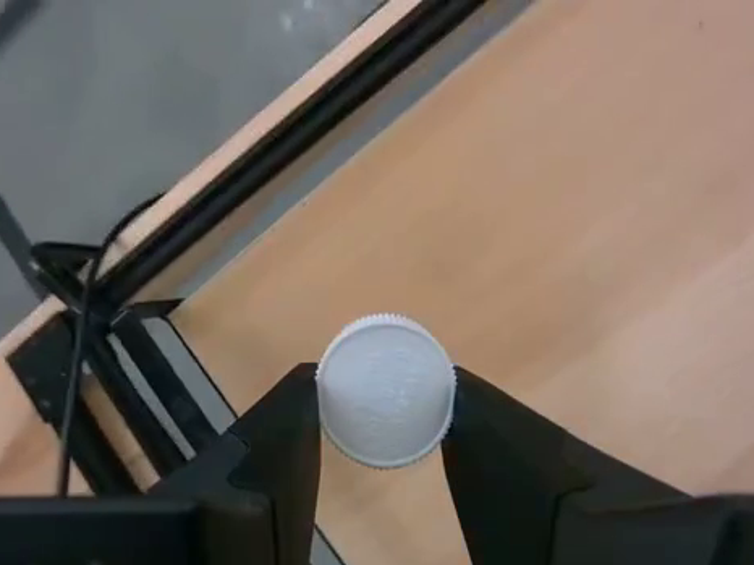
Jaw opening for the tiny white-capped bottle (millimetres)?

25

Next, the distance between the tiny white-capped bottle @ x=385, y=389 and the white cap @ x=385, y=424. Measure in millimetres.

6

